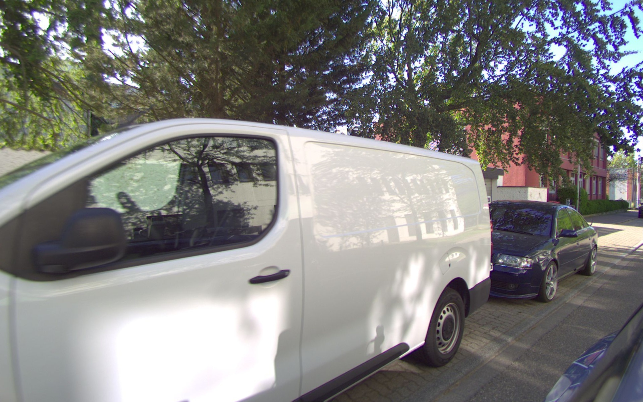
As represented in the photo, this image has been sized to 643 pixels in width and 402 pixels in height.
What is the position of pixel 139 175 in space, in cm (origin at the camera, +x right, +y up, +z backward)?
(-73, 9, -137)

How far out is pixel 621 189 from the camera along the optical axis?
175 ft

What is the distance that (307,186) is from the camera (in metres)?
1.68

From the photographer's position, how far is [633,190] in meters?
52.3

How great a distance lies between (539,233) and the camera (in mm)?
5240

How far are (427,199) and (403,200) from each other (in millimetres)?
342

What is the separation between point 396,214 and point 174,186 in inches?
59.3

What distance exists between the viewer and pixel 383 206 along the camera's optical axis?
7.16 feet

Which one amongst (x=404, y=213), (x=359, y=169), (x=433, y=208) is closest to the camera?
(x=359, y=169)

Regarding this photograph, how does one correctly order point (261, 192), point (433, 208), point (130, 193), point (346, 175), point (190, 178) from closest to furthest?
point (130, 193) < point (190, 178) < point (261, 192) < point (346, 175) < point (433, 208)

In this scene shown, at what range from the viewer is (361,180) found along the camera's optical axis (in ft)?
7.16

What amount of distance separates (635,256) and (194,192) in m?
11.7

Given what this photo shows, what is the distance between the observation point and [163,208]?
64.5 inches

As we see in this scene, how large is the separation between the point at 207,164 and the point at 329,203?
80 cm

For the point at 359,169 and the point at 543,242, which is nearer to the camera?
the point at 359,169

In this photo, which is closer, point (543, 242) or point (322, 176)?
point (322, 176)

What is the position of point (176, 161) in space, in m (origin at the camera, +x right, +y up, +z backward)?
(-0.62, 0.15, -1.45)

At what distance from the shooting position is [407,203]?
2560 millimetres

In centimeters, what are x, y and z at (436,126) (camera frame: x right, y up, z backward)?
(262, 150, -730)

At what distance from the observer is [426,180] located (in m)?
2.77

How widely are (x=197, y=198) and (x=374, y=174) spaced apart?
4.16 ft

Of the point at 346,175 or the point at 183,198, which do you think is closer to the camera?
the point at 183,198

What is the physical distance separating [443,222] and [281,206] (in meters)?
1.66
